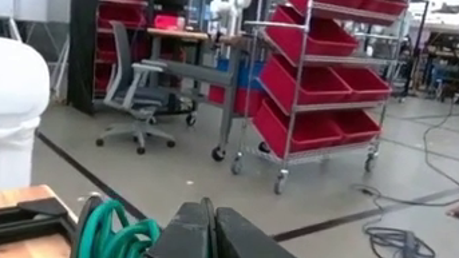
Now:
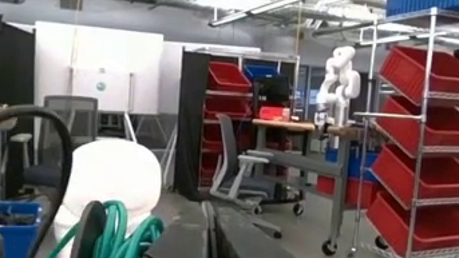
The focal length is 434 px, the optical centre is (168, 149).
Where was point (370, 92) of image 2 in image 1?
[260, 6]
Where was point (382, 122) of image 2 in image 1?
[270, 31]
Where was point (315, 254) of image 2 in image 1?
[205, 160]
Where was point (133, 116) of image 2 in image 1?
[20, 24]
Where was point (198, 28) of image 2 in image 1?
out of view
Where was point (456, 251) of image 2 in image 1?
[325, 152]
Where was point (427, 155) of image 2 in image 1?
[307, 64]
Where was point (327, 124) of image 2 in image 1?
[219, 34]
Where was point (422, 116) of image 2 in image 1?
[305, 26]
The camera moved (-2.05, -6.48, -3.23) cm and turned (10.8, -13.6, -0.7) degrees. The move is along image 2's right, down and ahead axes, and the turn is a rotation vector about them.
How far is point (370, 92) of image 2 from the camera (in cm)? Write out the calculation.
Match in image 1: (260, 6)
Lens distortion: small
Without the rotation = (260, 6) rotated by (-10.8, 13.6, 0.7) degrees = (370, 87)
Disparity in y = 87 - 92 = -5 px, too small to triangulate
Depth ≈ 315.0 cm
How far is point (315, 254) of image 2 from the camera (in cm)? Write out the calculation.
Match in image 1: (205, 160)
Lens distortion: small
Without the rotation = (205, 160) rotated by (-10.8, 13.6, 0.7) degrees = (315, 248)
Disparity in y = 248 - 254 = -6 px, too small to triangulate
Depth ≈ 323.8 cm
